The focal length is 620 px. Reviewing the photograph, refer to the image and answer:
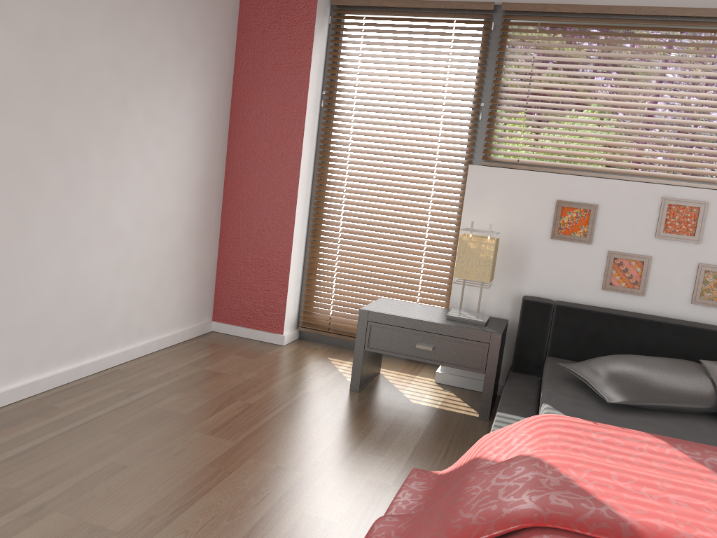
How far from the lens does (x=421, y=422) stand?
111 inches

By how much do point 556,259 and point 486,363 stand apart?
2.31ft

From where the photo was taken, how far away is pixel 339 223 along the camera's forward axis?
384 centimetres

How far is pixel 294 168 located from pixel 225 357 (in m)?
1.17

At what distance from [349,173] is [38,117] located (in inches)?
70.9

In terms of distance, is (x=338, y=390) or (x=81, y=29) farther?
(x=338, y=390)

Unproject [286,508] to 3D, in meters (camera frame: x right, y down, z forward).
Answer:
(-0.23, 0.75, 1.96)

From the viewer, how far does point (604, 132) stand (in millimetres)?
3380

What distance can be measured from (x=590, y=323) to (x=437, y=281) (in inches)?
37.5

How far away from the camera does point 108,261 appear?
2.95 metres

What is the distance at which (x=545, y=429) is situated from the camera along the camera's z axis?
1988 millimetres

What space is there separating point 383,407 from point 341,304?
1044 mm

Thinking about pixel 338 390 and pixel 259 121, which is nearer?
pixel 338 390

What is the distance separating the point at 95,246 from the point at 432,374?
192 centimetres

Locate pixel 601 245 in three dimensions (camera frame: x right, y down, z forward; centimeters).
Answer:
(122, -12, 312)

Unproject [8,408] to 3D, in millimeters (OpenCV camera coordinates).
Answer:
(-1386, 550, 2456)

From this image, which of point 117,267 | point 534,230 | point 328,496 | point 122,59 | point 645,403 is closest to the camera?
point 328,496

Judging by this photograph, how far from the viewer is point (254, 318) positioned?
387 cm

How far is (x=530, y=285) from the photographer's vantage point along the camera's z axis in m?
3.25

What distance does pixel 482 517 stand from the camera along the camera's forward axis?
58.8 inches

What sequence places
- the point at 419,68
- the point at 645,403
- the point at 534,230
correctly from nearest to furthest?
the point at 645,403
the point at 534,230
the point at 419,68

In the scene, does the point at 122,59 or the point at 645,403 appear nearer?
the point at 645,403

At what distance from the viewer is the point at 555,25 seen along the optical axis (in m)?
3.34
